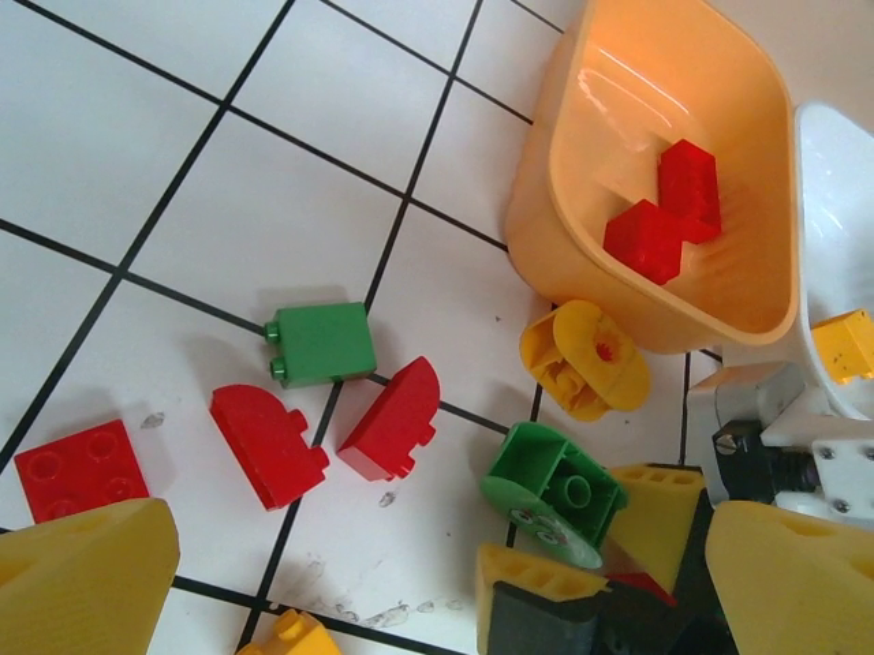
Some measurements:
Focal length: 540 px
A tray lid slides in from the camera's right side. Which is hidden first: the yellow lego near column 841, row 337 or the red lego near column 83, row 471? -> the yellow lego
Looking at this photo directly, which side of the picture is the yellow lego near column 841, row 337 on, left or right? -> right
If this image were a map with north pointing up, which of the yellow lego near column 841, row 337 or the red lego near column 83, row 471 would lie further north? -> the yellow lego
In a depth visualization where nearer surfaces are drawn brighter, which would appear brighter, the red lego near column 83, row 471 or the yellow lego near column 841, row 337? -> the red lego
